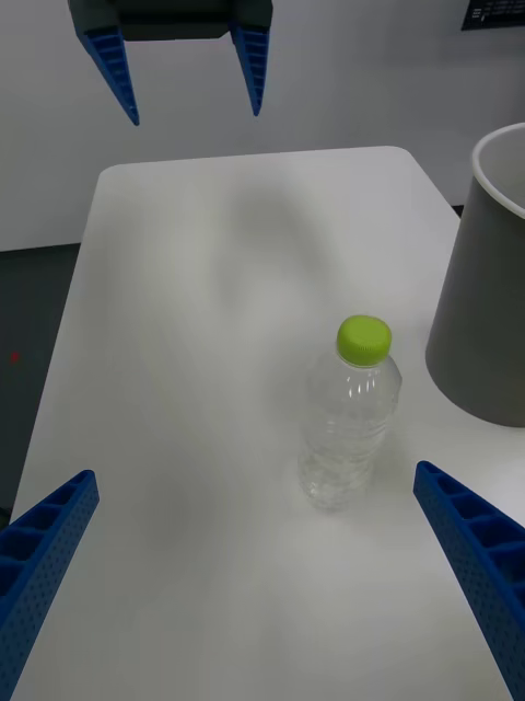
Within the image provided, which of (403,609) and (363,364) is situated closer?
(363,364)

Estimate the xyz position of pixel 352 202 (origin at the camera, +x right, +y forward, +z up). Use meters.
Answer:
(0.155, 0.701, 0.248)

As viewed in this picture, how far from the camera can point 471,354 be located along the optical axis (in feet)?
1.367

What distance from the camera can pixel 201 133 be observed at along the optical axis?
4.881 feet

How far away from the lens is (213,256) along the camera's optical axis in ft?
1.955

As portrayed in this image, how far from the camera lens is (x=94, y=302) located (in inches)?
20.88

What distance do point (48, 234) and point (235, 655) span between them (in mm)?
1741

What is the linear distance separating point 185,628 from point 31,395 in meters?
1.247

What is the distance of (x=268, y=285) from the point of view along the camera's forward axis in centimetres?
56.4

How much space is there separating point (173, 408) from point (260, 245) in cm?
28.9

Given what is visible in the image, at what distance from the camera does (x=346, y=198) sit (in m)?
0.704

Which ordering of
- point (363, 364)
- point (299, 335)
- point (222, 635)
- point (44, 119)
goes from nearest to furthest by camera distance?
point (363, 364)
point (222, 635)
point (299, 335)
point (44, 119)

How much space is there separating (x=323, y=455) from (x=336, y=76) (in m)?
1.524

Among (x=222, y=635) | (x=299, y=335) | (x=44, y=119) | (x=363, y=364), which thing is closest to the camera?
(x=363, y=364)

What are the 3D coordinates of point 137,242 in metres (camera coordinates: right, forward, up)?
(-0.172, 0.612, 0.158)

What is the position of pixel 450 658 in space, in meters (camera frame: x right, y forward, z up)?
(0.145, 0.321, -0.231)

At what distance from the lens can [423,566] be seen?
360mm

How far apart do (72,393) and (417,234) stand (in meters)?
0.531

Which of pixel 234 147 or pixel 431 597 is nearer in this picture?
pixel 431 597

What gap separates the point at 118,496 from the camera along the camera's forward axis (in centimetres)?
37.7

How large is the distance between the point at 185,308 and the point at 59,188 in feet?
4.307

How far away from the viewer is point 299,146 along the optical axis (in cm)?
160.2

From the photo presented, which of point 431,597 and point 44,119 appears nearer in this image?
point 431,597
